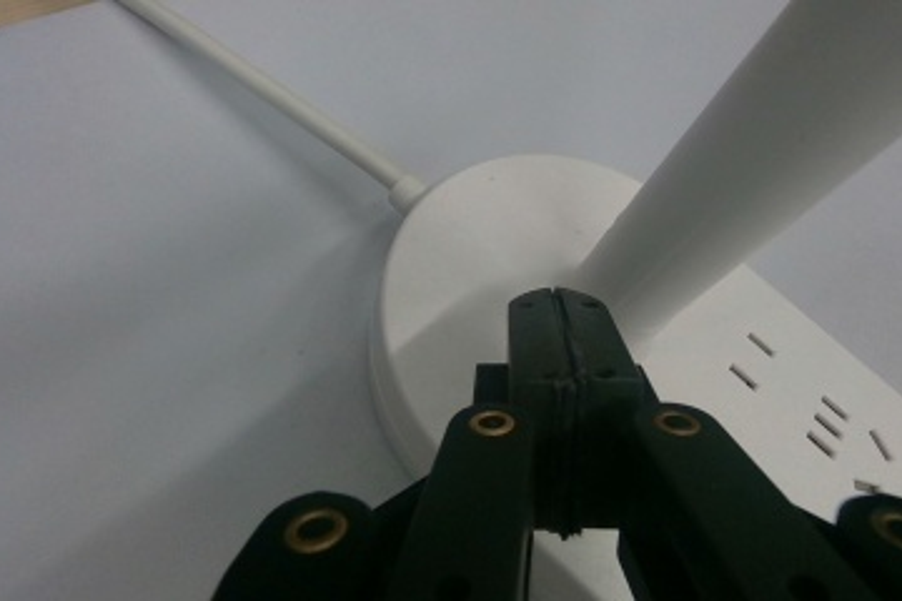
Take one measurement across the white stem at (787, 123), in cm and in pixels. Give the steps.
Real span ≈ 2.1 cm
Edge pixels: (741, 65), (836, 184)
Span in the image = sqrt((836 - 741)^2 + (184 - 65)^2) = 152 px
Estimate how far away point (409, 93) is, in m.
0.19
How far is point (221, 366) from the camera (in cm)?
12.6
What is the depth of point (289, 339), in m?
0.13
